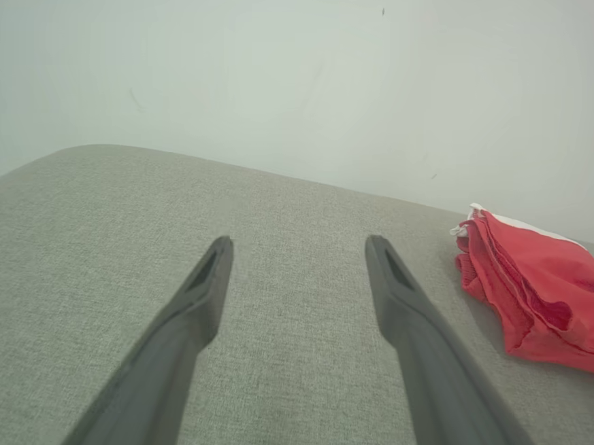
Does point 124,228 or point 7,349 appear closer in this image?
point 7,349

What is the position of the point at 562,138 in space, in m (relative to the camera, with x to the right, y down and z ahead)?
(0.494, -0.158, 0.602)

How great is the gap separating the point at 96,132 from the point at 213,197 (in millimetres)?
429

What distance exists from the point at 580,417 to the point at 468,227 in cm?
16.8

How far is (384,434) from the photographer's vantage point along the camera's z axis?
18.4cm

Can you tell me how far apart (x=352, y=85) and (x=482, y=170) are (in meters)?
0.30

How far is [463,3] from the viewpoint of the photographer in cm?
51.6

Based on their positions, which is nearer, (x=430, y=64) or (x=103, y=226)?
(x=103, y=226)

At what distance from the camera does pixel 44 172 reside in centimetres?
37.5

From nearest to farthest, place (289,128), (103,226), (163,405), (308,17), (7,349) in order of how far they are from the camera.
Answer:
(163,405)
(7,349)
(103,226)
(308,17)
(289,128)

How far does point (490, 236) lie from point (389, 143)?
369 mm

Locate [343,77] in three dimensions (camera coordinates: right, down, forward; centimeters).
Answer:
(8.1, -25.1, 57.9)

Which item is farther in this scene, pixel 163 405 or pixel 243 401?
pixel 243 401

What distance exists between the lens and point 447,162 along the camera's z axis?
0.64 metres

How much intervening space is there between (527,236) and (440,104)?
35.2 centimetres

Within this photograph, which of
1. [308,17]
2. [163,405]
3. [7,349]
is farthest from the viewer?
[308,17]

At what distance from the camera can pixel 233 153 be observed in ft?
2.13

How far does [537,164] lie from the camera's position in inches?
24.67

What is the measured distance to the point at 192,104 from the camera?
0.61 metres

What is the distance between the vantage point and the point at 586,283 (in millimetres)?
287

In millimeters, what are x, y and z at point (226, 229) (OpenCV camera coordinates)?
(-67, 7, 315)

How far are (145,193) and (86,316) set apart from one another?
6.74 inches

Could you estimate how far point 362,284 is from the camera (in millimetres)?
281
